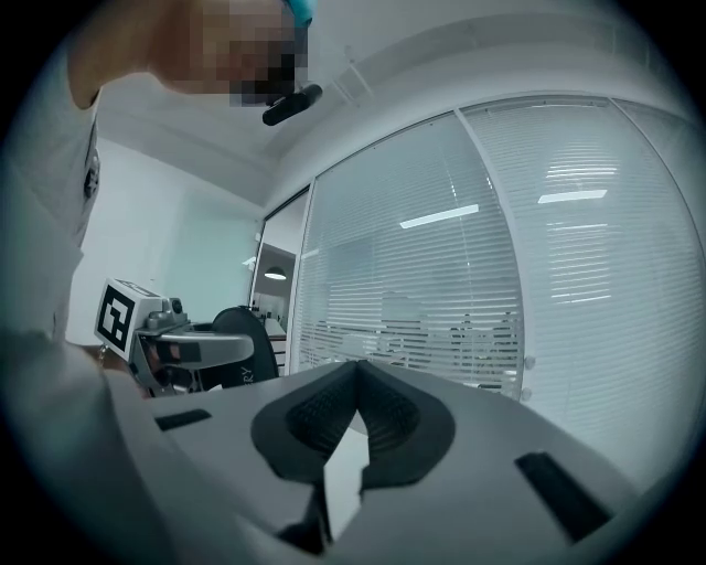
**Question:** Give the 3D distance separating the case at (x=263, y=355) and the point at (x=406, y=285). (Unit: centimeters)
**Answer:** about 55.2cm

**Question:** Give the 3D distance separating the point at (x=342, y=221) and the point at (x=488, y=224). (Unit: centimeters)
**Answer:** about 70.5cm

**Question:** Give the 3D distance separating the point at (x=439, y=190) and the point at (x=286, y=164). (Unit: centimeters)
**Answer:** about 201.3cm

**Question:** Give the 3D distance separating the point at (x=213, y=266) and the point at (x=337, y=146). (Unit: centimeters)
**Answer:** about 158.1cm

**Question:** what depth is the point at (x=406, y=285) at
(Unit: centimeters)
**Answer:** about 62.2cm

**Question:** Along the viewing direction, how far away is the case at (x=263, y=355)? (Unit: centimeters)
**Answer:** about 16.1cm

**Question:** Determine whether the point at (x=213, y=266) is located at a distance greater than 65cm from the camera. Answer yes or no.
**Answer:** yes

